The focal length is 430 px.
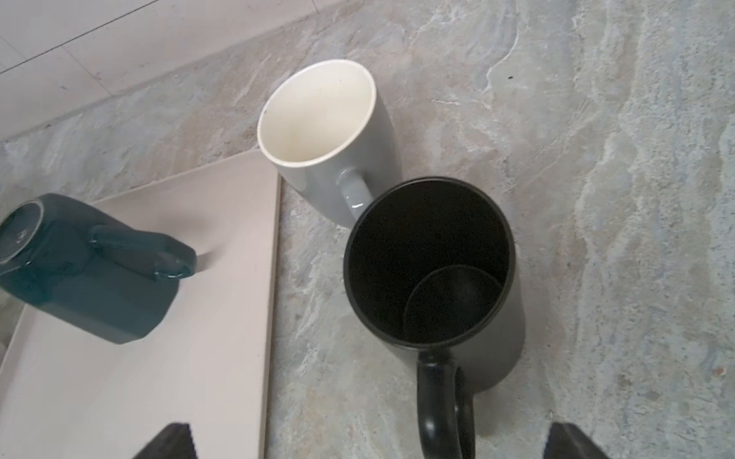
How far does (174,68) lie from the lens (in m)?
0.57

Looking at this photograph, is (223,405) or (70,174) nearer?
(223,405)

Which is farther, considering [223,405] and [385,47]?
[385,47]

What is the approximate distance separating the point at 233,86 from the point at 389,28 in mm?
196

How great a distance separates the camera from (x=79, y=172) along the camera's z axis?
53.5 centimetres

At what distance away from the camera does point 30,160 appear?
0.60 metres

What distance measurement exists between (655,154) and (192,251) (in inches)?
13.83

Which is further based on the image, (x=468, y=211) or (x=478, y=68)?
(x=478, y=68)

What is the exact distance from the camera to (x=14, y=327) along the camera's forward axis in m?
0.44

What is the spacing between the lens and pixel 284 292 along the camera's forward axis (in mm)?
341

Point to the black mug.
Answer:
[439,322]

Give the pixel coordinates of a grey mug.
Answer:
[339, 145]

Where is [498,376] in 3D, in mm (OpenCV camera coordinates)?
(73, 76, 245)

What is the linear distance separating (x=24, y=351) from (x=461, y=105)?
45.6cm

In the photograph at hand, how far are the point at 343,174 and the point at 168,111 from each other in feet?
1.24

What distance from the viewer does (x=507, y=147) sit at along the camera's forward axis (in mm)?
327

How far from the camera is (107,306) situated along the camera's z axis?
1.089 feet

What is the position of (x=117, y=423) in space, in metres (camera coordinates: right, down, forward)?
(-0.191, 0.136, 0.338)

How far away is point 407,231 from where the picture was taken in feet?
0.81
